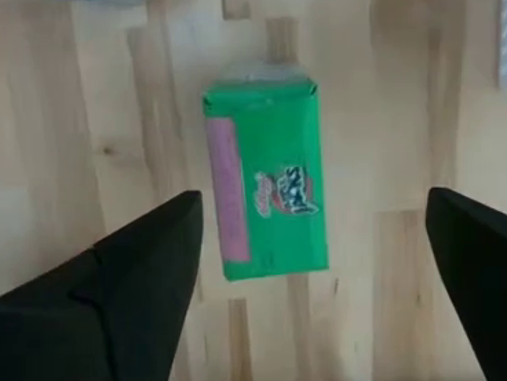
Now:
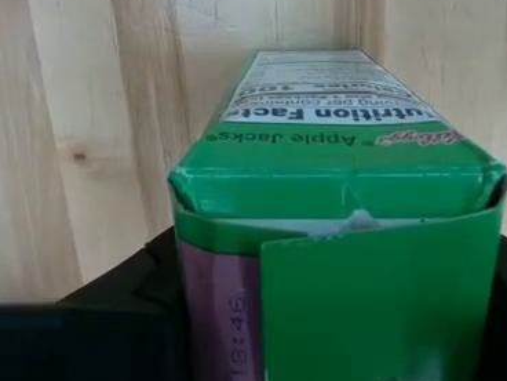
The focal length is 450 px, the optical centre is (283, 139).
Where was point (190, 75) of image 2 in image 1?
[180, 94]
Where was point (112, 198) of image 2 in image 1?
[129, 178]
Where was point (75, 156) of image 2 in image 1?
[104, 151]
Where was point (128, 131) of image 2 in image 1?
[140, 132]
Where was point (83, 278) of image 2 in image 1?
[107, 237]
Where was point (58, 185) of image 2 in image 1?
[92, 171]
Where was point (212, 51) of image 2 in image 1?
[194, 79]
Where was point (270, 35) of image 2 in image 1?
[229, 67]
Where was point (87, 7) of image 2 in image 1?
[115, 54]
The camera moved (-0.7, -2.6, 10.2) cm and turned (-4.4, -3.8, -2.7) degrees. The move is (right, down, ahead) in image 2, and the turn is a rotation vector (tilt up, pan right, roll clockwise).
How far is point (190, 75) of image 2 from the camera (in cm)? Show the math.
In image 1: (180, 94)
Lens distortion: small
Without the rotation = (180, 94) rotated by (4.4, 3.8, 2.7) degrees = (213, 55)
Disparity in x = 213 - 190 = 23 px
Pixels from centre = 213 - 283 = -70 px
Depth = (focal length · move right - pixels from centre · move ahead) / disparity = (450 · (-0.7) - (-70) · 10.2) / 23 = (-315 - (-714)) / 23 = 399 / 23 = 17.3 cm
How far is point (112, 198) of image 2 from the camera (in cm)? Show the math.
In image 1: (129, 178)
Lens distortion: small
Without the rotation = (129, 178) rotated by (4.4, 3.8, 2.7) degrees = (161, 136)
Disparity in y = 136 - 198 = -62 px
Pixels from centre = 136 - 139 = -3 px
Depth = (focal length · move down - pixels from centre · move ahead) / disparity = (450 · (-2.6) - (-3) · 10.2) / (-62) = (-1170 - (-30.6)) / (-62) = -1139.4 / (-62) = 18.4 cm
